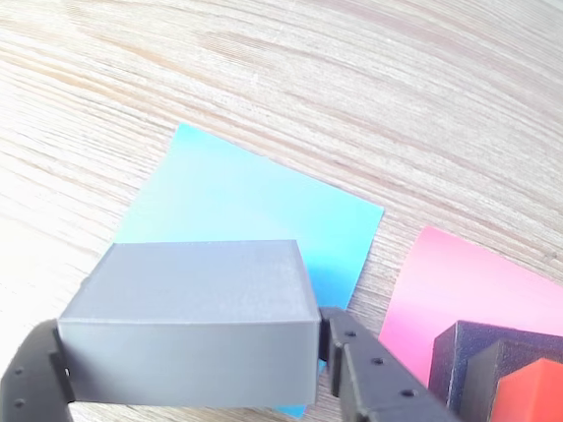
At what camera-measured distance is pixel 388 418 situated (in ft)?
0.255

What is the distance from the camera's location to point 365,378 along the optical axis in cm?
9.1

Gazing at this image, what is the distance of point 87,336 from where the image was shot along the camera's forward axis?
10.4 cm

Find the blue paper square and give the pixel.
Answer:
(253,210)

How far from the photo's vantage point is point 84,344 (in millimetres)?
105

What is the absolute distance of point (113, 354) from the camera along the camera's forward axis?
0.349 ft

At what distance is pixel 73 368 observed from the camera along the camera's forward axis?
10.7cm

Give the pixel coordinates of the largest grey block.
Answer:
(188, 321)

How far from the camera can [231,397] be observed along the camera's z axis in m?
0.113

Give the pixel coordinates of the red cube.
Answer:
[539,405]

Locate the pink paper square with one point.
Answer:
(469, 287)
